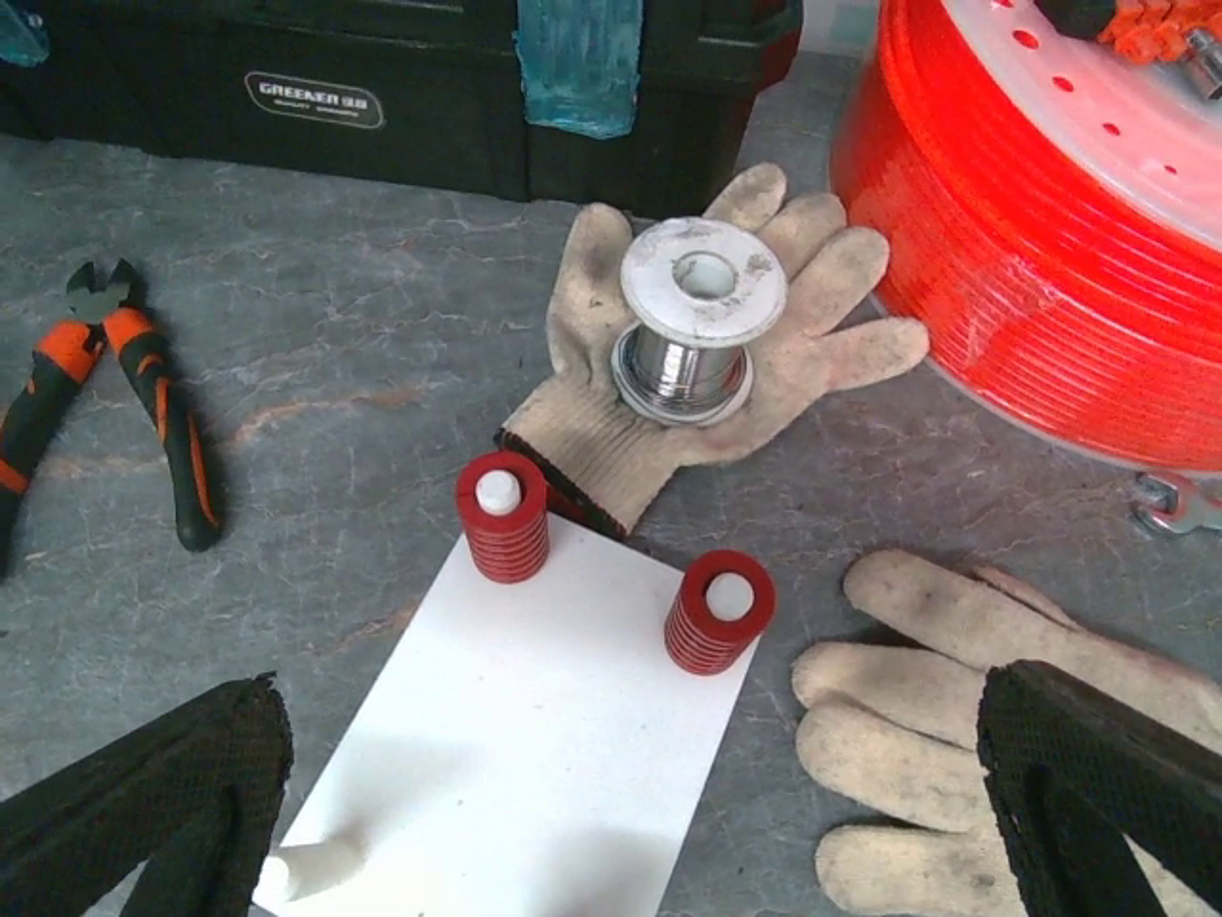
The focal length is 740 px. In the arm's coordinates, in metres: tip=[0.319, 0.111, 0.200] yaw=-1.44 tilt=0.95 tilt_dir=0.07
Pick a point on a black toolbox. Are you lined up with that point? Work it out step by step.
Black toolbox: at (388, 90)
Going straight down, the gripper lands at: (575, 789)
Gap right in the image ≈ -0.088 m
Gap up in the image ≈ 0.268 m
Image right, in the arm's axes = (cos(yaw), sin(yaw)) = (cos(-1.44), sin(-1.44)) = (0.130, -0.991)
Image up, in the arm's axes = (-sin(yaw), cos(yaw)) = (0.991, 0.130)
Move = gap right × image right + gap up × image up = -0.088 × (0.130, -0.991) + 0.268 × (0.991, 0.130) = (0.254, 0.122) m
Goal = tip + move = (0.319, 0.111) + (0.254, 0.122) = (0.573, 0.233) m
Distance to move = √(0.254² + 0.122²) = 0.282 m
Lined up (within 0.02 m)? 0.282 ≥ 0.02, so no
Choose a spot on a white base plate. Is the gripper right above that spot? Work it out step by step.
White base plate: at (520, 765)
Going straight down, the gripper lands at: (575, 789)
Gap right in the image ≈ -0.018 m
Gap up in the image ≈ 0.007 m
Image right, in the arm's axes = (cos(yaw), sin(yaw)) = (cos(-1.44), sin(-1.44)) = (0.130, -0.991)
Image up, in the arm's axes = (-sin(yaw), cos(yaw)) = (0.991, 0.130)
Move = gap right × image right + gap up × image up = -0.018 × (0.130, -0.991) + 0.007 × (0.991, 0.130) = (0.005, 0.019) m
Goal = tip + move = (0.319, 0.111) + (0.005, 0.019) = (0.324, 0.130) m
Distance to move = √(0.005² + 0.019²) = 0.01965 m
Lined up (within 0.02 m)? 0.01965 < 0.02, so yes
